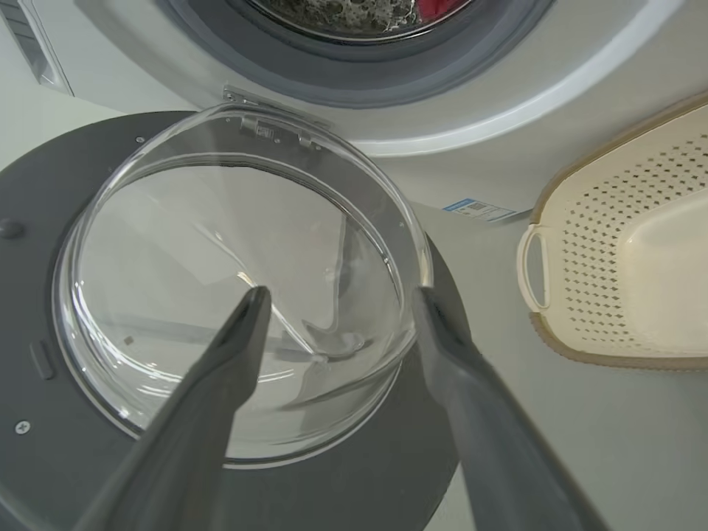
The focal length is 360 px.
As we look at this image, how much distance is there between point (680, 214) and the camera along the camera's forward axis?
1.262ft

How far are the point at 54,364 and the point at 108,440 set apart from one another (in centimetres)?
5.4

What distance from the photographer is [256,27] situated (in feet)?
1.07

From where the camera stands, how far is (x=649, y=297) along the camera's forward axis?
40.2cm

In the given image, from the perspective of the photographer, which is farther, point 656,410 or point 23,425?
point 656,410

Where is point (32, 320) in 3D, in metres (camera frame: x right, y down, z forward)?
(-0.190, 0.033, 0.197)

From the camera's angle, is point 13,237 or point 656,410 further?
point 656,410

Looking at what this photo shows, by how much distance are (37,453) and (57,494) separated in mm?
24

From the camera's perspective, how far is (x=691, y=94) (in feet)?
0.97

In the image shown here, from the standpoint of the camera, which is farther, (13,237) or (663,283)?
(663,283)

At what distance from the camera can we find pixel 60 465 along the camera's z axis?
0.582 ft

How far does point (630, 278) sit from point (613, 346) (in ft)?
0.27

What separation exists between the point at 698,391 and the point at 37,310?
0.59 meters

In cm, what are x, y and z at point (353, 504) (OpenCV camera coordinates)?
(0.0, 15.2, 23.0)

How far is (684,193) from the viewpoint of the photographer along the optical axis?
0.37 meters

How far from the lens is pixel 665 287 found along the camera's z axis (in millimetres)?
401

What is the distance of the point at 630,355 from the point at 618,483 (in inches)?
6.87

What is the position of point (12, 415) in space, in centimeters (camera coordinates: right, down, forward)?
(-18.4, 8.1, 17.7)

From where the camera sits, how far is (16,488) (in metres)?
0.17

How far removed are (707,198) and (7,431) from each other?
1.921ft

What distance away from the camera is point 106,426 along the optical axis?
0.19 m
